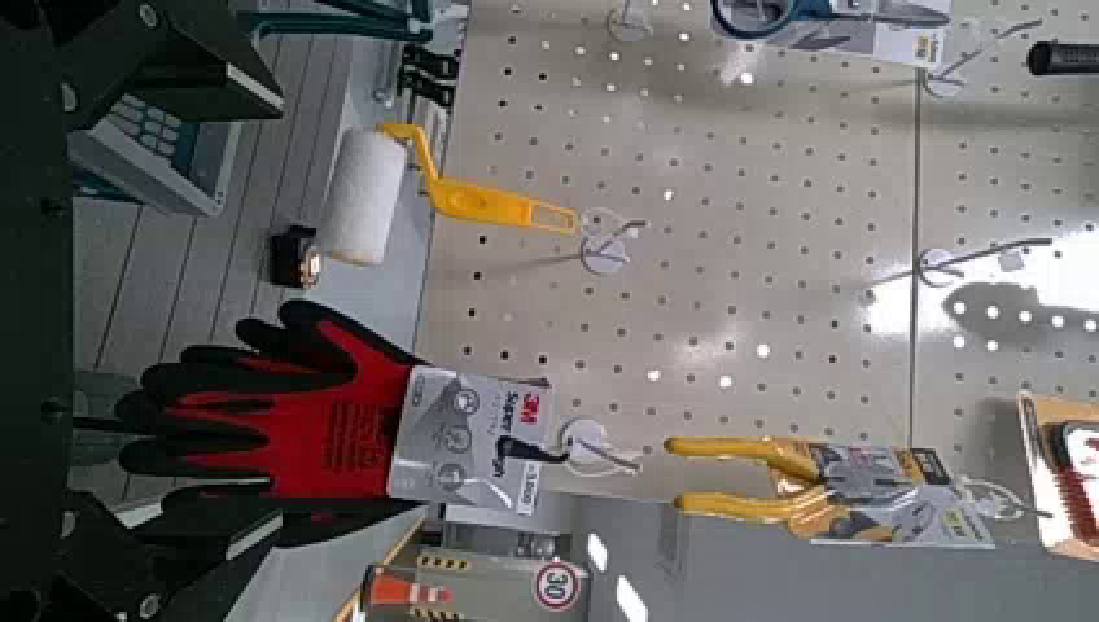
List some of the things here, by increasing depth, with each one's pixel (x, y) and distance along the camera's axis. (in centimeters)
- red black work glove: [312, 413]; 31.0 cm
- yellow handled pliers: [822, 493]; 34.0 cm
- paint roller: [371, 164]; 34.2 cm
- metal pegboard hook: [994, 501]; 36.6 cm
- metal pegboard hook: [584, 439]; 41.8 cm
- metal pegboard hook: [605, 231]; 44.6 cm
- metal pegboard hook: [937, 268]; 46.4 cm
- metal pegboard hook: [944, 84]; 49.3 cm

